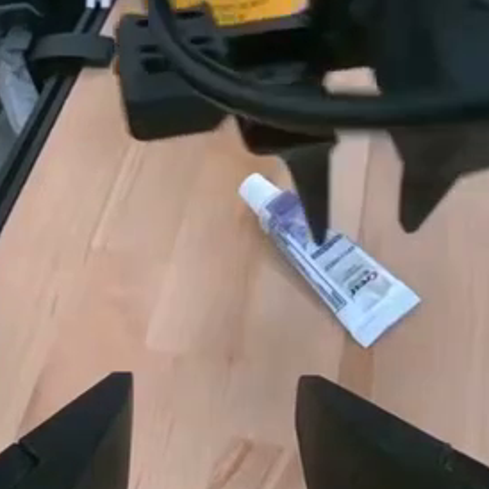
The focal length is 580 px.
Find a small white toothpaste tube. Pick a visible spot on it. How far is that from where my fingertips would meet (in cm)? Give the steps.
Where the fingertips would meet: at (228, 393), depth ~ 10.9 cm
Small white toothpaste tube: at (364, 295), depth ~ 26.4 cm
Forward = object depth - fingertip depth = 26.4 - 10.9 = 15.5 cm
Right of the fingertips ~ 7.7 cm
Down from the fingertips ~ -1.8 cm
Distance = sqrt(forward**2 + right**2 + down**2) = sqrt(15.5**2 + 7.7**2 + (-1.8)**2) = 17.4 cm
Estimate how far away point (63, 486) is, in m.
0.064
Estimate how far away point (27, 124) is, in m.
0.383
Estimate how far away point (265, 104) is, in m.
0.131
